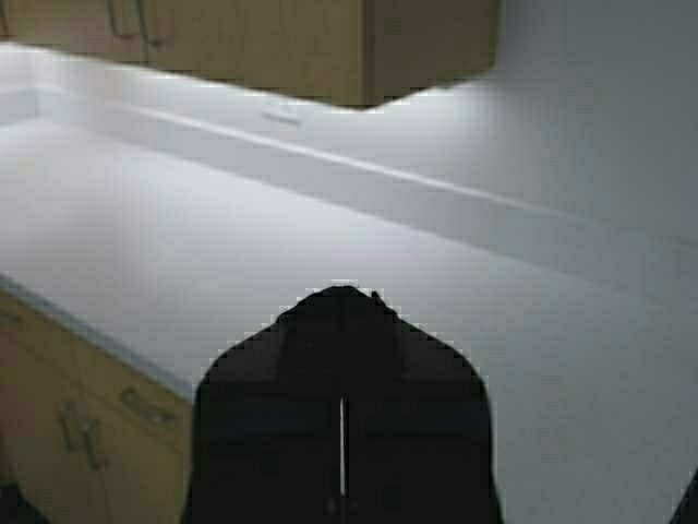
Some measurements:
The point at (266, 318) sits 108 centimeters from the camera.
